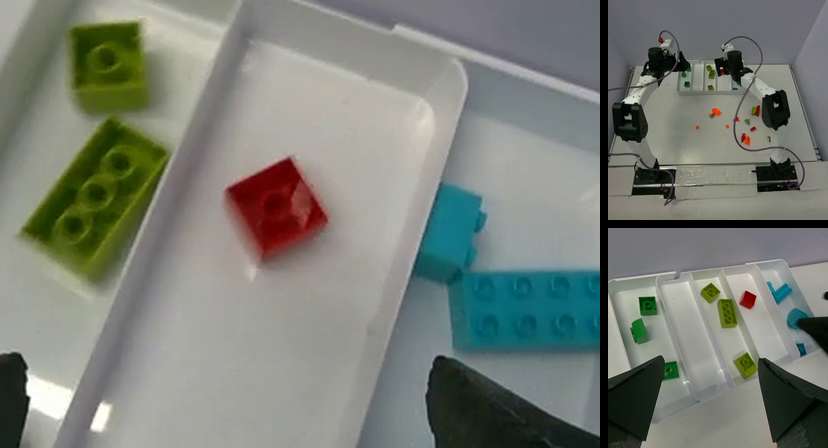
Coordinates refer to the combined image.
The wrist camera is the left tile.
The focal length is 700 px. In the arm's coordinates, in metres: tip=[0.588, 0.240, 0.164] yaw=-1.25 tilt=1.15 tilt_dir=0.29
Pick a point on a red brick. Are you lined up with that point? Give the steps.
Red brick: at (275, 210)
Where the gripper would land if it went straight down: (219, 423)
Error right in the image ≈ 0.021 m
Error up in the image ≈ 0.085 m
Image right, in the arm's axes = (cos(yaw), sin(yaw)) = (cos(-1.25), sin(-1.25)) = (0.315, -0.949)
Image up, in the arm's axes = (-sin(yaw), cos(yaw)) = (0.949, 0.315)
Move = error right × image right + error up × image up = 0.021 × (0.315, -0.949) + 0.085 × (0.949, 0.315) = (0.087, 0.007) m
Goal = tip + move = (0.588, 0.240) + (0.087, 0.007) = (0.675, 0.247) m
Length of the move = √(0.087² + 0.007²) = 0.087 m
Lined up (within 0.02 m)? 0.087 ≥ 0.02, so no
